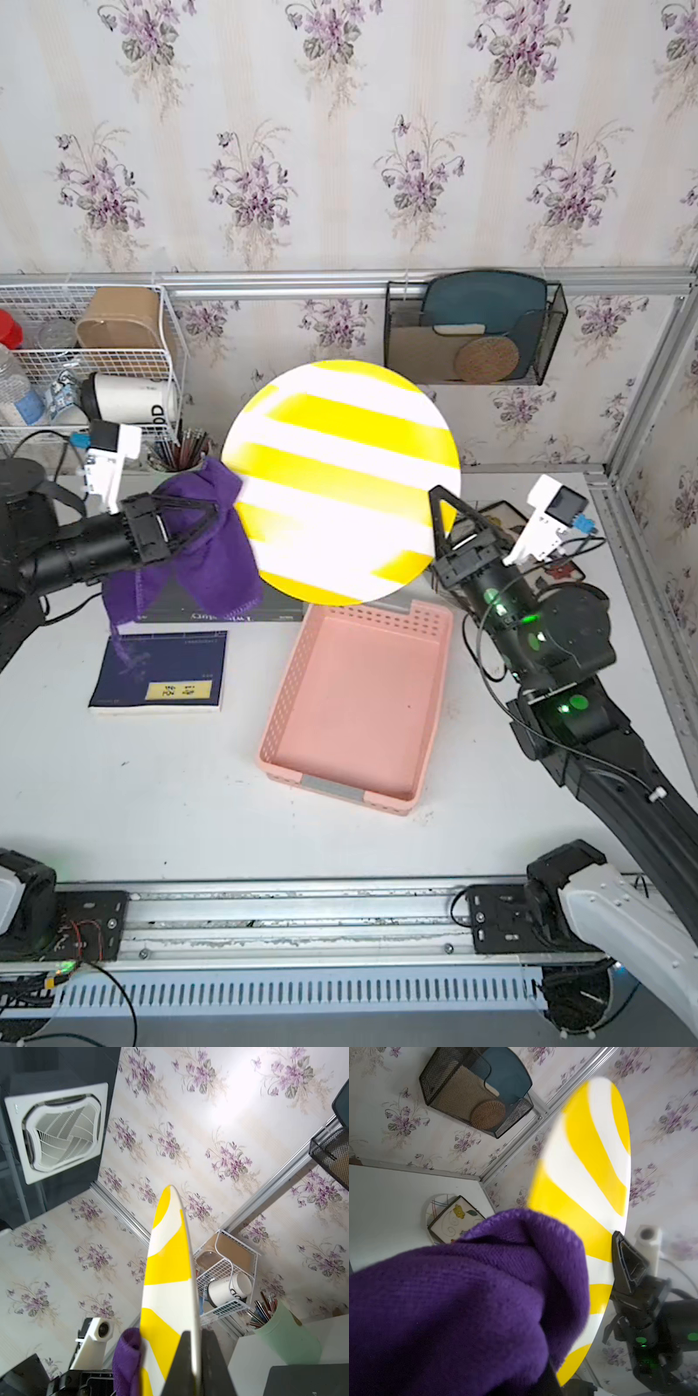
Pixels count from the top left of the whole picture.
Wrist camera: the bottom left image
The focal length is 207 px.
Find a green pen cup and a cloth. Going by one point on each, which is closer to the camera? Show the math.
Green pen cup: pixel (287, 1337), depth ≈ 53.6 cm
Cloth: pixel (125, 1363), depth ≈ 25.9 cm
Comparison: 25.9 < 53.6
Answer: cloth
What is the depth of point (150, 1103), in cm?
64.0
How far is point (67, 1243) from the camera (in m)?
0.82
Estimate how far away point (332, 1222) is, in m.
0.53
